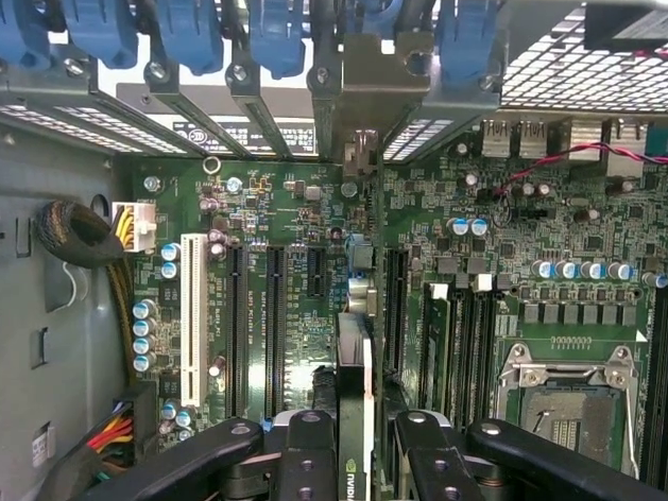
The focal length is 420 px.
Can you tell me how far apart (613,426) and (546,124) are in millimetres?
165

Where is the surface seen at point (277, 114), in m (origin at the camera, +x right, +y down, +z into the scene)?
(-0.017, -0.042, 0.128)

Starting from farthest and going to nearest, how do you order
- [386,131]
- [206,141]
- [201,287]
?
[201,287] > [206,141] > [386,131]

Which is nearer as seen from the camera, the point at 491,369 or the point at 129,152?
the point at 129,152

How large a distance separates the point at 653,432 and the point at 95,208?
1.016 feet

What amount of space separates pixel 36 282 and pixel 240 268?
0.286ft

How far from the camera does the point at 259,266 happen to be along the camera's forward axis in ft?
0.71

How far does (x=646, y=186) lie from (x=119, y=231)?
10.28 inches

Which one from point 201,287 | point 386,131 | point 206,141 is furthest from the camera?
point 201,287

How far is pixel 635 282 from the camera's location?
21.9 cm

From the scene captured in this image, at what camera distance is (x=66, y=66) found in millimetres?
101

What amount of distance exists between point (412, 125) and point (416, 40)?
0.097 feet

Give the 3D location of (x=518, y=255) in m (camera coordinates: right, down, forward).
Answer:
(0.096, 0.003, 0.217)

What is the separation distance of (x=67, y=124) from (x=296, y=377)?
0.15 m

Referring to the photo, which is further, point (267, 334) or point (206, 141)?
point (267, 334)

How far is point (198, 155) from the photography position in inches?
8.08

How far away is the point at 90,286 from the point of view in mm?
189

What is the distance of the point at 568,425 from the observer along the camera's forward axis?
222mm

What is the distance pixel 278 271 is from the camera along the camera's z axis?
21.6cm

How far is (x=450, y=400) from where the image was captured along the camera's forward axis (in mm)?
220

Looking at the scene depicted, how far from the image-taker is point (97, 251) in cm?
16.2

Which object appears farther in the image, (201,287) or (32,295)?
(201,287)

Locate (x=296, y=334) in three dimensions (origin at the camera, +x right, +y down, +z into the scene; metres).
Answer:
(-0.019, 0.044, 0.218)
